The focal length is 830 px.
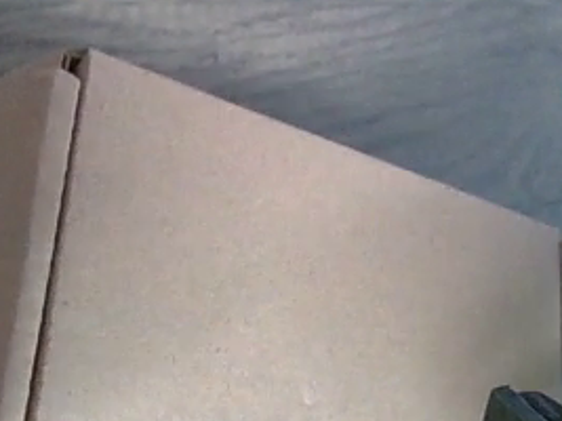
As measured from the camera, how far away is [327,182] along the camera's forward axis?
0.608 ft

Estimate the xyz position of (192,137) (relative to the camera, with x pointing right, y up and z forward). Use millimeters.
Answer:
(-17, 14, 158)

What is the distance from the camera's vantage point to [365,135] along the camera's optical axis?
0.924 ft

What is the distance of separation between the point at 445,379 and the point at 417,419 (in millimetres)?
14

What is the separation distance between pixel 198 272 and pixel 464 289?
0.090 metres

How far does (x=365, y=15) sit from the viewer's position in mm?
286

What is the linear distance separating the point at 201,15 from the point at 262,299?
98 millimetres

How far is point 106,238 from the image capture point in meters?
0.142

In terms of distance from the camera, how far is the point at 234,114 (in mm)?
166

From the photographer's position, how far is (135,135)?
5.82 inches

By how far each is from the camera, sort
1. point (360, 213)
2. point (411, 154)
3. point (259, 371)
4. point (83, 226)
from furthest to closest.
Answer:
point (411, 154) > point (360, 213) > point (259, 371) > point (83, 226)

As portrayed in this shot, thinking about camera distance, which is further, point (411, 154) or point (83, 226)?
point (411, 154)

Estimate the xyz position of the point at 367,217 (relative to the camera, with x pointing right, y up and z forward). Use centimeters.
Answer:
(1.9, -0.1, 19.5)

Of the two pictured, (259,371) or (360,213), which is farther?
(360,213)

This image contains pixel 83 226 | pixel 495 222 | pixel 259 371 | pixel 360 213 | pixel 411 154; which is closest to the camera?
pixel 83 226

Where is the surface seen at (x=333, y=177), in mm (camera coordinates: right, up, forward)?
(11, 8, 187)

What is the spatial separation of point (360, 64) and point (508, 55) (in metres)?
0.097

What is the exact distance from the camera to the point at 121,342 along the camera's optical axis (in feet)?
0.468

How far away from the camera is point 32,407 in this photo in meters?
0.130

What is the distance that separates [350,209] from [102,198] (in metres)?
0.068

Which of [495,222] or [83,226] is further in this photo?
[495,222]

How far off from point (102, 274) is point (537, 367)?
0.149 meters

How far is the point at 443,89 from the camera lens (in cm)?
31.6
